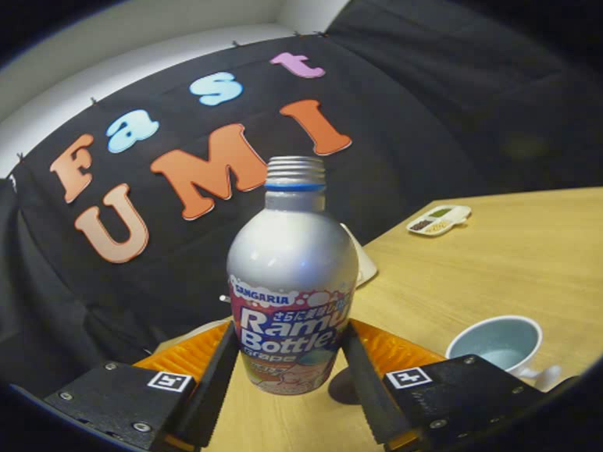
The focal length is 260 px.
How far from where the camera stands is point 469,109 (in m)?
0.766

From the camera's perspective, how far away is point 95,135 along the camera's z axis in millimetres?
772

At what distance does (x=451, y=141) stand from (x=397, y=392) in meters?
1.169

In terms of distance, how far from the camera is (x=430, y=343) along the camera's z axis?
271 millimetres

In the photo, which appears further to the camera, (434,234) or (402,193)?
(402,193)

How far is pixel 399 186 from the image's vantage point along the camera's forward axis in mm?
949

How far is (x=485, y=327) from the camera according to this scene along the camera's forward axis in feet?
0.502

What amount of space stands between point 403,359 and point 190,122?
1018mm

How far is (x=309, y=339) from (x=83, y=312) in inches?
49.19

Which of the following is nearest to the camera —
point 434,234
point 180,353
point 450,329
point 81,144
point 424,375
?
point 424,375

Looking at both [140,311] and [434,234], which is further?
[140,311]

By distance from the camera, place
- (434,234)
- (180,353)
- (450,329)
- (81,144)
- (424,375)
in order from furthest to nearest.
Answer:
(81,144), (434,234), (450,329), (180,353), (424,375)

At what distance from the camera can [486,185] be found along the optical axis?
0.916 m

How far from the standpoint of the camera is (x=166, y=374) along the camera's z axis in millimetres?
69

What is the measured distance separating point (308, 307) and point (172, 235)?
2.957ft

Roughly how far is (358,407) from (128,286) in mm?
1007

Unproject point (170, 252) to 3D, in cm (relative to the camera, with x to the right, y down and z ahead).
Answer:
(-49.1, 11.2, 87.0)

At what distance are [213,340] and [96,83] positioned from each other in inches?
68.98

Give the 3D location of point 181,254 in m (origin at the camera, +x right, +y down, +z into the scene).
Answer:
(-0.446, 0.119, 0.877)

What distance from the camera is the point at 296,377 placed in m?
0.120

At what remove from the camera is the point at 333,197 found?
92.3 centimetres

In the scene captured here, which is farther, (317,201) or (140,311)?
(140,311)

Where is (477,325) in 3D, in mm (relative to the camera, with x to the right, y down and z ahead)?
(146, 90, 156)
